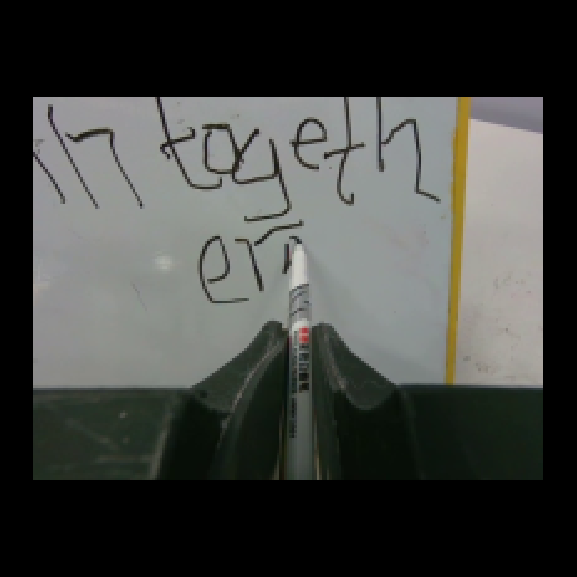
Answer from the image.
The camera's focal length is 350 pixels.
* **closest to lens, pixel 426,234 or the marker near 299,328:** The marker near 299,328
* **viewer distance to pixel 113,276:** 20.5 cm
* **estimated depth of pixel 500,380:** 28.0 cm
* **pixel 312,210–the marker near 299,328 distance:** 7.6 cm
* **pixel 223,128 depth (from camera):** 16.8 cm
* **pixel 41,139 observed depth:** 17.5 cm
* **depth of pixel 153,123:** 16.9 cm
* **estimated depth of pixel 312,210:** 18.3 cm
